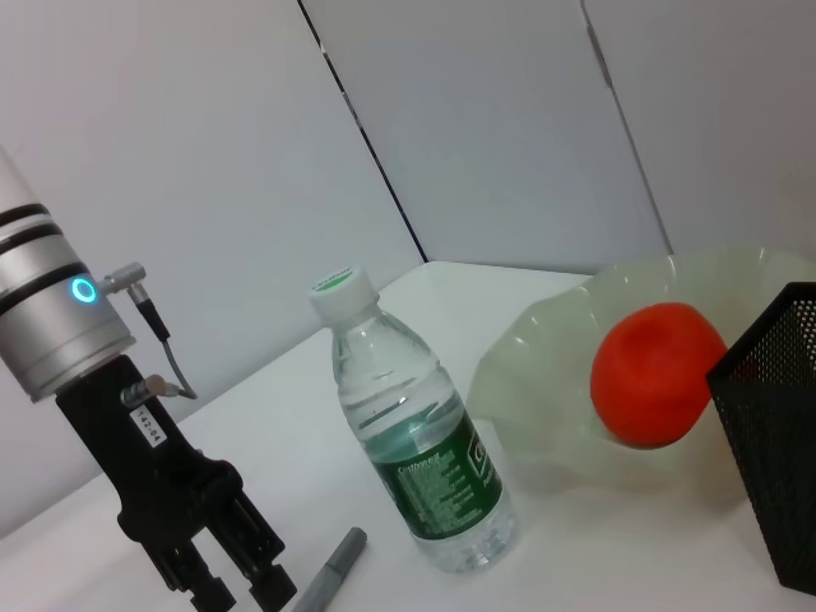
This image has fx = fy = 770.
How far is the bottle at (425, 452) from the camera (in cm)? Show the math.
Real size: about 18.1 cm
Edge pixels: (335, 272), (482, 566)
Size in pixels = sqrt((482 - 335)^2 + (566 - 272)^2) = 329 px
Distance = focal length * real size / size in pixels = 770 * 18.1 / 329 = 42.4 cm
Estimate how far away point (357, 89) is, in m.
0.883
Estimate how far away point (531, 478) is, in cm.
48.0
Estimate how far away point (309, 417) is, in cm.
71.0
